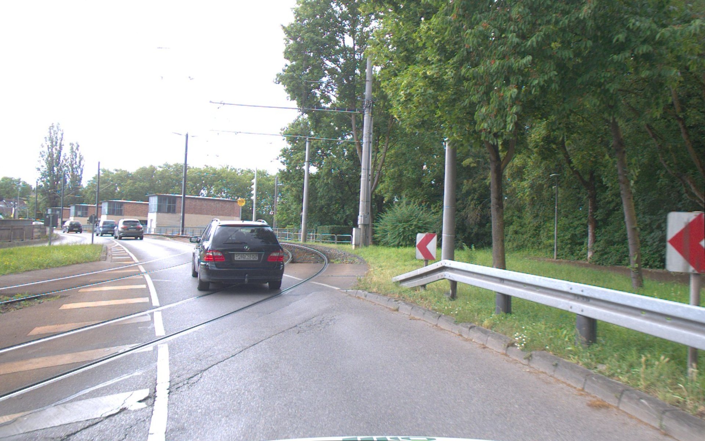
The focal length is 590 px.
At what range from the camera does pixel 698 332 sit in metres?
4.57

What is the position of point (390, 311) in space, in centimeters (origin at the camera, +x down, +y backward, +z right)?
(151, -999, 54)

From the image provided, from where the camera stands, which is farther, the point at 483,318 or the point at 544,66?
the point at 544,66

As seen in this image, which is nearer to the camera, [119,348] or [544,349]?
[544,349]

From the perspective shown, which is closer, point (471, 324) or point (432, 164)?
point (471, 324)

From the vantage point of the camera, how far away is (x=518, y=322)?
739 cm

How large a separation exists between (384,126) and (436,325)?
93.0 feet

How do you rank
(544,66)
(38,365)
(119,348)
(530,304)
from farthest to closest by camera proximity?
(544,66)
(530,304)
(119,348)
(38,365)

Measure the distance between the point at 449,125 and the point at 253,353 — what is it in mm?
6947

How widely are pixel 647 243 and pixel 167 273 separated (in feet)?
59.9

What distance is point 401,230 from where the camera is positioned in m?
30.7

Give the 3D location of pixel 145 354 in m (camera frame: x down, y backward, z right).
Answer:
(1.47, -6.65, -2.39)

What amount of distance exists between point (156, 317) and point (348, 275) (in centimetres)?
773

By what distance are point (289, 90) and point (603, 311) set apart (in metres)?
32.2

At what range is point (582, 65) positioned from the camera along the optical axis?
33.5ft

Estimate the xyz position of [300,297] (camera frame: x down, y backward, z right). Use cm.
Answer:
(150, -1166, -115)

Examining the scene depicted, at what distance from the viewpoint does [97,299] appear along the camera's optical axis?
1094 cm

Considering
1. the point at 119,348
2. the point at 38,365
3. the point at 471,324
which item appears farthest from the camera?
the point at 471,324

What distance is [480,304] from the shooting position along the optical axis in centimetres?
870

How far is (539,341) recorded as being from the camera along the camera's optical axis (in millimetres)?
6479

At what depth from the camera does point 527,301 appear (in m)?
8.41

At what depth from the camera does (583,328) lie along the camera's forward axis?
6191mm

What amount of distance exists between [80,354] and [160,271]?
415 inches
